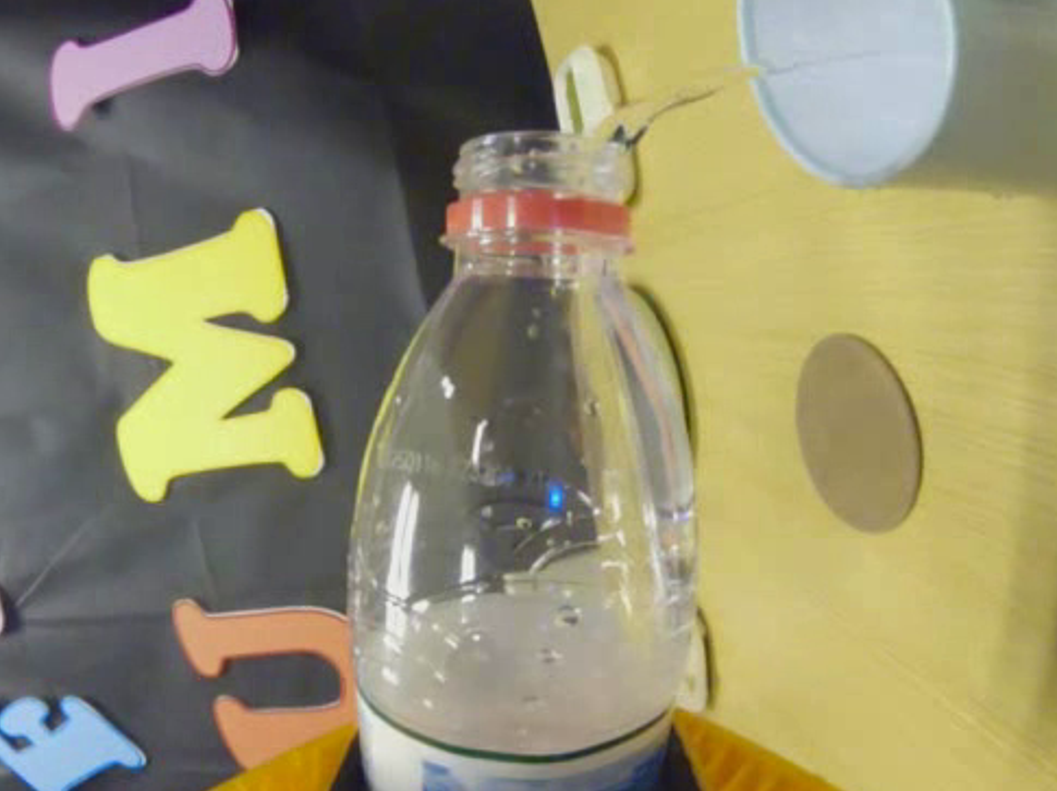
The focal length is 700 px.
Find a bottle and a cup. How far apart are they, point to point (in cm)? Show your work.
Bottle: pixel (519, 591), depth ≈ 9.5 cm
Cup: pixel (964, 51), depth ≈ 9.4 cm
Difference across the image ≈ 14.2 cm
Depth difference = 9.5 − 9.4 = 0.1 cm
Total distance = √(difference across the image² + depth difference²) = √(14.2² + 0.1²) = 14.2 cm
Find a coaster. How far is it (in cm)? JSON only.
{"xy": [857, 432], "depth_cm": 34.1}
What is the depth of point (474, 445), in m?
0.10
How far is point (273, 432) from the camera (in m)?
0.82
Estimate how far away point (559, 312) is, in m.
0.10
